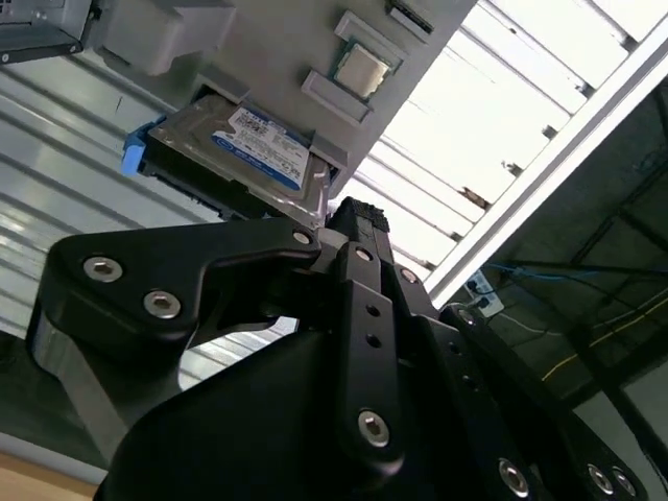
Looking at this photo, what's the depth of the disk @ (x=251, y=147)? Answer in inches. Just the number.
10.1
Camera-to-surface at (x=384, y=97) range? Answer in inches. Just the number.
12.9
distance camera the surface at (x=485, y=153)
Answer in inches. Just the number.
14.1
Of the surface at (x=479, y=344) and the surface at (x=467, y=220), which has the smaller depth?
surface at (x=479, y=344)
Taking the surface at (x=76, y=381) as the closer one, how much farther is the surface at (x=659, y=278)? Answer in inches. Just the number.
50.9
